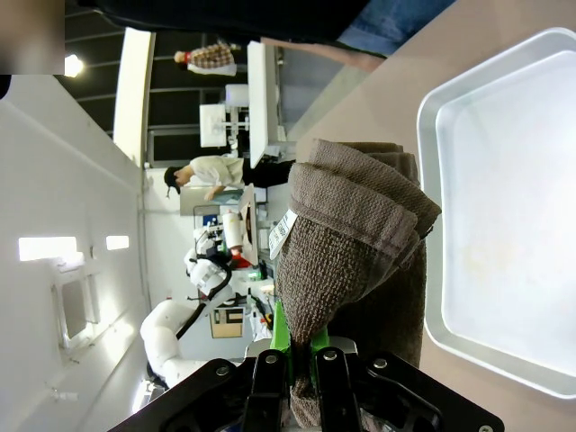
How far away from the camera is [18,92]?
1684mm

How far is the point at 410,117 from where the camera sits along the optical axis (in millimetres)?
497

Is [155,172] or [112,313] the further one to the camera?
[155,172]

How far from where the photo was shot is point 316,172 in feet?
0.397

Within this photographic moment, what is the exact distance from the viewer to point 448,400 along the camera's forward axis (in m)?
0.076

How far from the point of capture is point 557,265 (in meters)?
0.250

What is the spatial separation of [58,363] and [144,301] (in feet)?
9.142

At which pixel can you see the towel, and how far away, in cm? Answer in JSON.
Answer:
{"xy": [356, 242], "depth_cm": 11.5}

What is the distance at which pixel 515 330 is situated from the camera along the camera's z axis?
30.4 centimetres

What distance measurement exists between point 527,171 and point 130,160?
5315 millimetres

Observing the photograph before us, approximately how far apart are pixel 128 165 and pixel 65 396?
11.903ft

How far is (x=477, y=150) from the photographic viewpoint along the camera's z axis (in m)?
0.361

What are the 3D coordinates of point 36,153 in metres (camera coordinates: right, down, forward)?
(-2.022, -0.558, 2.046)

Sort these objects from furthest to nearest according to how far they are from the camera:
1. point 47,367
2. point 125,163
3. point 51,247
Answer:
point 125,163
point 51,247
point 47,367

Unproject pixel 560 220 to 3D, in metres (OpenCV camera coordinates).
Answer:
(0.272, -0.003, 0.247)

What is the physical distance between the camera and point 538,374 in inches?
9.76

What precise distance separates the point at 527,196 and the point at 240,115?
15.542ft

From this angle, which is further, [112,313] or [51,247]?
[112,313]
